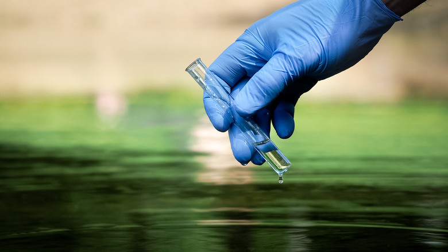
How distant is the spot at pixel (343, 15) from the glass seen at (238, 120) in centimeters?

About 14.1 centimeters.

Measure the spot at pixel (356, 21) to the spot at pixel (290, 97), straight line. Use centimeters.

Close to 13.2 centimeters.

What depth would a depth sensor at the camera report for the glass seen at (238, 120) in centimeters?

Looks like 84.6 centimeters.

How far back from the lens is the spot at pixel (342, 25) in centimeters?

It's 82.8 centimeters away.

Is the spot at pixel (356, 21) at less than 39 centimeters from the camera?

no

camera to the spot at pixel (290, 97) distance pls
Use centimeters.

I'd estimate 92.7 centimeters.

